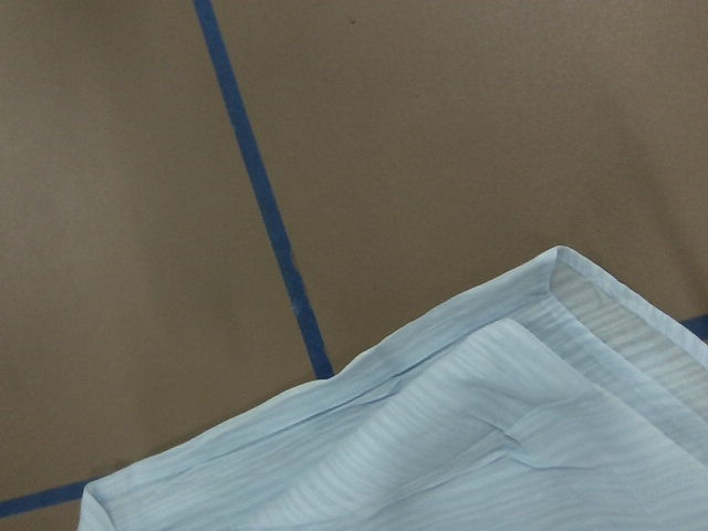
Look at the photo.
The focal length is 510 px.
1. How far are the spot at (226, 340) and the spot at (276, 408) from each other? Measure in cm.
4.4 cm
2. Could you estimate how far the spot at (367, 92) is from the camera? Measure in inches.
9.7 in
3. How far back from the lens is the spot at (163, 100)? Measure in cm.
28.0 cm
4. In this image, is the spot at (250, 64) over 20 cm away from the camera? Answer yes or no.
yes
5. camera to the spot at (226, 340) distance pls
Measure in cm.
26.7 cm
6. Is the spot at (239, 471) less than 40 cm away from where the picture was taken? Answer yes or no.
yes
